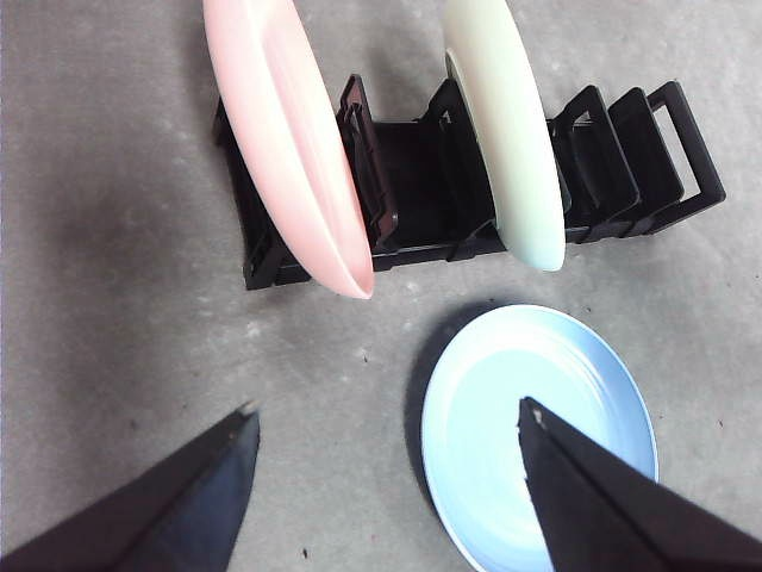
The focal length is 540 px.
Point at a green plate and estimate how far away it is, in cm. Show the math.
Pixel: (505, 131)
Opposite edges: (478, 142), (545, 122)
Apparent size = √((545 − 478)² + (142 − 122)²) = 70 px
Physical size ≈ 4.0 cm
Distance = focal length × physical size ÷ apparent size = 540 × 4.0 ÷ 70 = 30.9 cm
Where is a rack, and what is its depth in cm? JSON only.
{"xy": [418, 178], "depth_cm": 42.4}
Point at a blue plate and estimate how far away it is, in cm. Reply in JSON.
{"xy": [494, 417], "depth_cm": 39.5}
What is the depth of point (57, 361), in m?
0.299
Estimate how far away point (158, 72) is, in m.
0.377
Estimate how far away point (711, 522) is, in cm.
7.4
